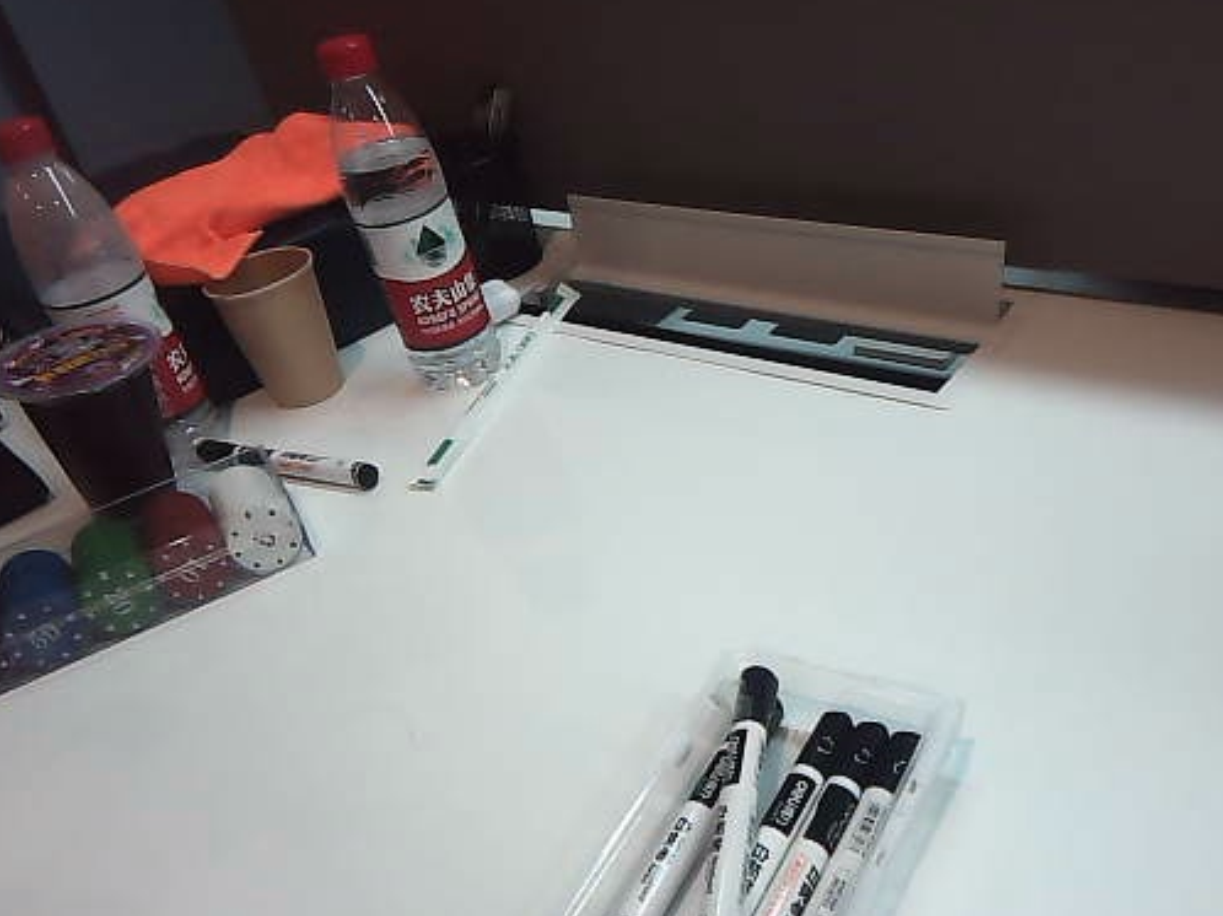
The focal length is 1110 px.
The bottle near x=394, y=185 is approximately 6 centimetres in width.
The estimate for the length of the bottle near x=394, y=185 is 22 centimetres.
